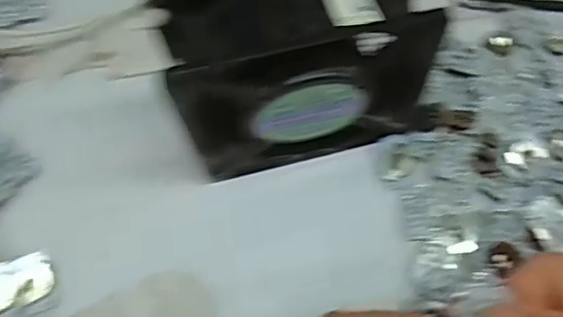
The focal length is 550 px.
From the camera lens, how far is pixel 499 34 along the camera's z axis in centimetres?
33.8

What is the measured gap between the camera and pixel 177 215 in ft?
1.02

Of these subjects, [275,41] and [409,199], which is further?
[409,199]

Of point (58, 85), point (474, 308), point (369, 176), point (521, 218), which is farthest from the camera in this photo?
point (58, 85)

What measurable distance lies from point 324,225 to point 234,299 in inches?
2.43

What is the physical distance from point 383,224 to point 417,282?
0.115 feet

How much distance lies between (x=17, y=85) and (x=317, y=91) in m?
0.20

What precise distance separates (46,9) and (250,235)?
20.0 centimetres

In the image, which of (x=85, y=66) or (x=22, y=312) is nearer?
(x=22, y=312)

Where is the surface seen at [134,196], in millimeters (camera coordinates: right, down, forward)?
(-82, 21, 316)

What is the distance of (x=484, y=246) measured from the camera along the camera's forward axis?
0.933 ft

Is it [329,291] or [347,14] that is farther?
[329,291]

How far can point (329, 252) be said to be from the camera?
30.1 cm

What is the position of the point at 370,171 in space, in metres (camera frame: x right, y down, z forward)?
(0.050, 0.007, 0.306)

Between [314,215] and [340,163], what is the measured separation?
33 millimetres

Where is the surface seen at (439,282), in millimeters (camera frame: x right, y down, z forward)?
(82, 64, 282)

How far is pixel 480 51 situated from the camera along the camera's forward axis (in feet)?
1.09

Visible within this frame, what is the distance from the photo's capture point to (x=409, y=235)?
294 millimetres

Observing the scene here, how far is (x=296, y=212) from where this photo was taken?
1.012 ft

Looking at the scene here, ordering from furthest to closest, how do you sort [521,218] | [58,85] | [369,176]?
[58,85] > [369,176] > [521,218]

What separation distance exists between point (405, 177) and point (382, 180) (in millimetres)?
13

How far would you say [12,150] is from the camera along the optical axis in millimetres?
324

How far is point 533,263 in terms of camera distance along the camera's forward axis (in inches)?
8.67
